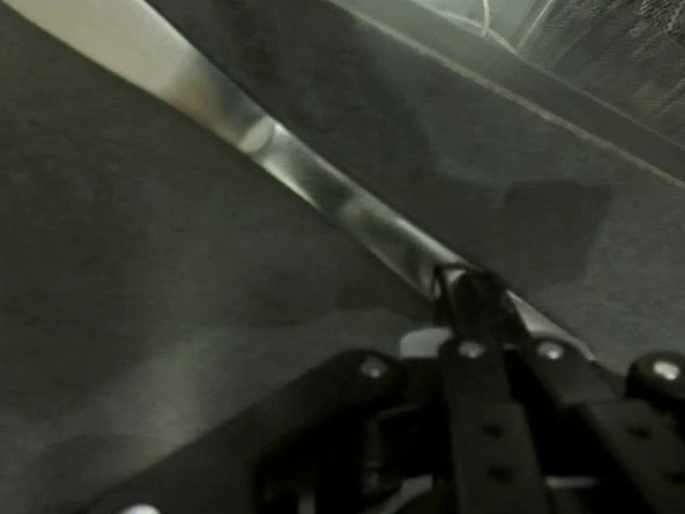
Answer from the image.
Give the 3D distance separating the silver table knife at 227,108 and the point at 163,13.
0.9 in.
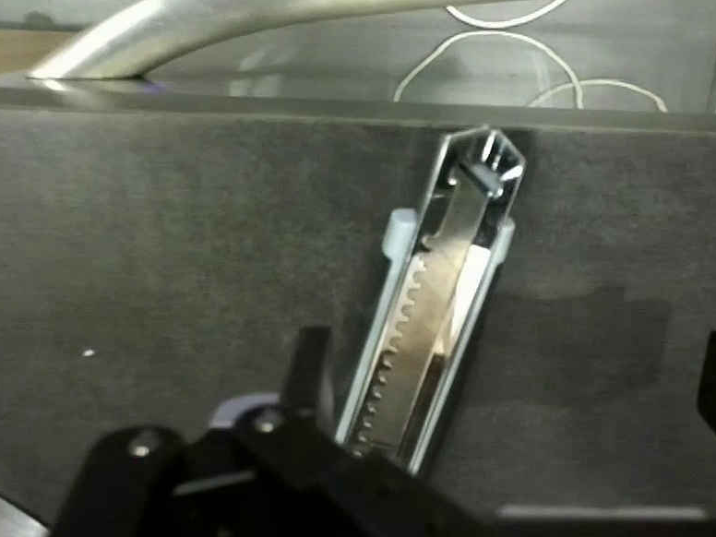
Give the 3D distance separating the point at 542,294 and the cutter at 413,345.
1.6 in.
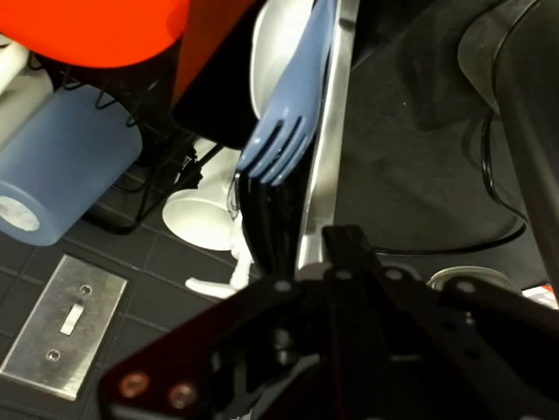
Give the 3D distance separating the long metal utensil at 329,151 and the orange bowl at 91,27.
7.6 in.
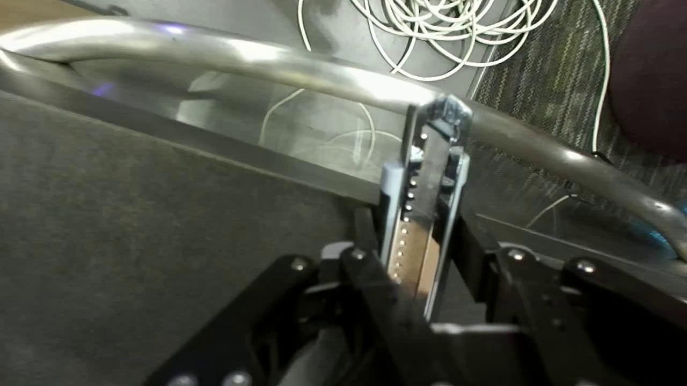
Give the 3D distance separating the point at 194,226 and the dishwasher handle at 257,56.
4.6 in.
